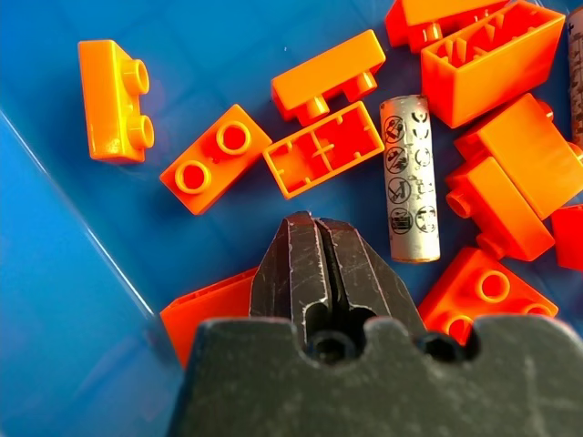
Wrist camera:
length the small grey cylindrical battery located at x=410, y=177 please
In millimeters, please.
47

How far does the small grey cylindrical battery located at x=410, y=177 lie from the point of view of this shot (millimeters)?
101

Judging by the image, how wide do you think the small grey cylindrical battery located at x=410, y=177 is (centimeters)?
1.3

